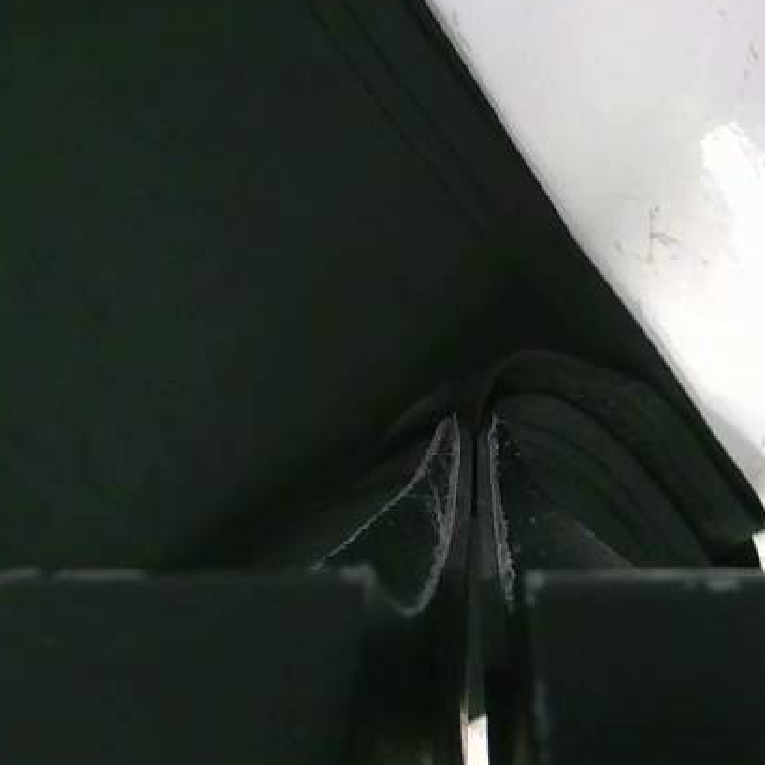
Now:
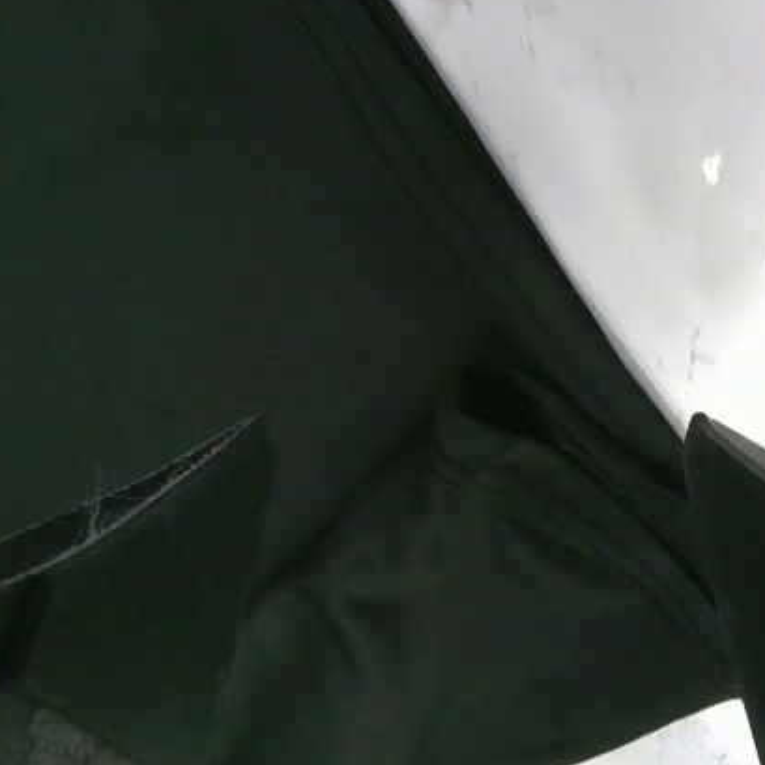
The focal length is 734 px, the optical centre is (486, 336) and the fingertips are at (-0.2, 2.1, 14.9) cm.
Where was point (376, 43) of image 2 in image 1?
out of view
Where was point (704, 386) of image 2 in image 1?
[665, 272]
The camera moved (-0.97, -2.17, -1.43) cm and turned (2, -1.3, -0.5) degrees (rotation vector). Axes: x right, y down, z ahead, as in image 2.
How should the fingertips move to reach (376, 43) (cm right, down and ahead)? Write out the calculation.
In image 1: out of view, so can't triangulate
Estimated depth: about 16.9 cm
Right of the camera = (x - centre x) * depth / focal length = (376 - 486) * 16.9 / 734 = -2.5 cm
Down from the camera = (y - centre y) * depth / focal length = (43 - 336) * 16.9 / 734 = -6.7 cm
Offset = (right, down, depth) - fingertips = (-2.5, -6.7, 16.9) - (-0.2, 2.1, 14.9) = (-2.3, -8.8, 2.0) cm
Between the fingers? no
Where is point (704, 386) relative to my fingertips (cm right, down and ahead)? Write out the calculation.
In image 1: (665, 272)
Lens distortion: small
Corrected for the turn = (665, 272) rotated by (-2, 1.3, 0.5) degrees = (683, 299)
Shift in y = 299 - 386 = -87 px
Pixels from centre = 299 - 336 = -37 px
Depth = (focal length * move down - pixels from centre * move ahead) / shift = (734 * (-2.17) - (-37) * (-1.43)) / (-87) = (-1592.78 - 52.91) / (-87) = -1645.69 / (-87) = 18.9 cm
Right of the camera = (x - centre x) * depth / focal length = (704 - 486) * 18.9 / 734 = 5.6 cm
Down from the camera = (y - centre y) * depth / focal length = (386 - 336) * 18.9 / 734 = 1.3 cm
Offset = (right, down, depth) - fingertips = (5.6, 1.3, 18.9) - (-0.2, 2.1, 14.9) = (5.8, -0.8, 4.0) cm
Between the fingers? no
